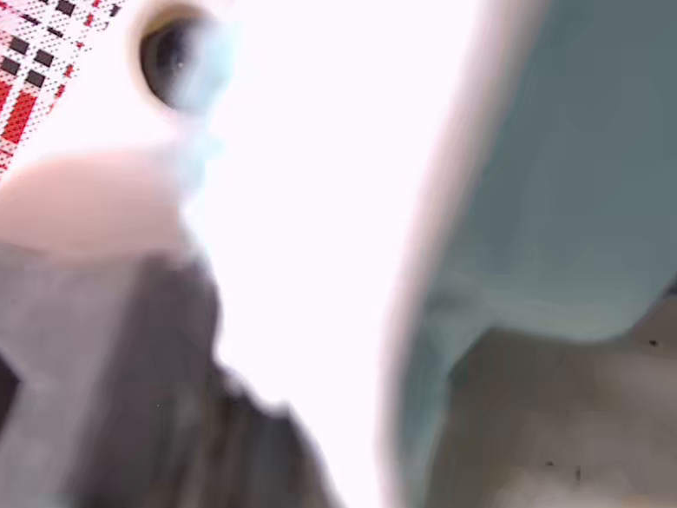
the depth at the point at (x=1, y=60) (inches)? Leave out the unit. 27
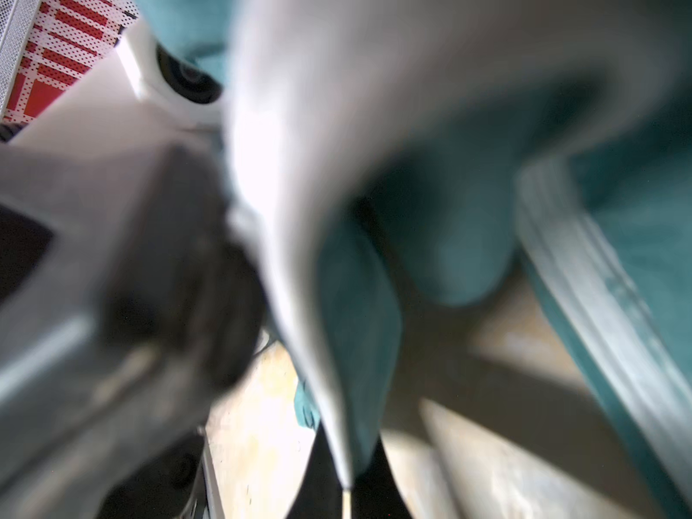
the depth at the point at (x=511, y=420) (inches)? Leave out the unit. 3
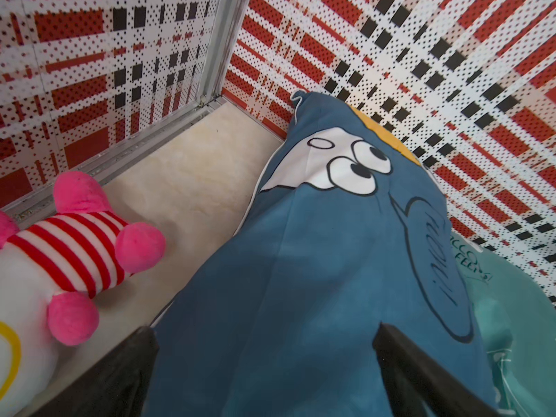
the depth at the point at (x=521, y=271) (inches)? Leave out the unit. 20
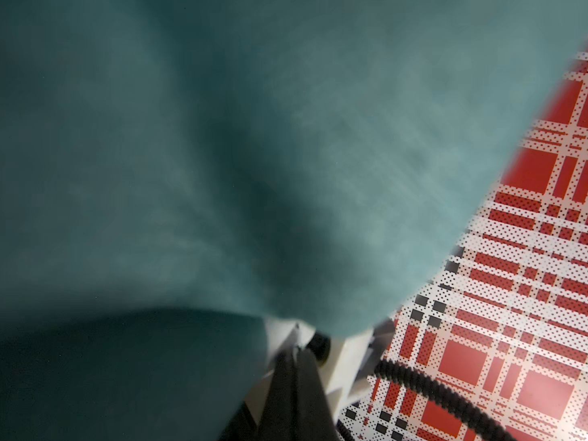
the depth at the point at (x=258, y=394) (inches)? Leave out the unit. 5
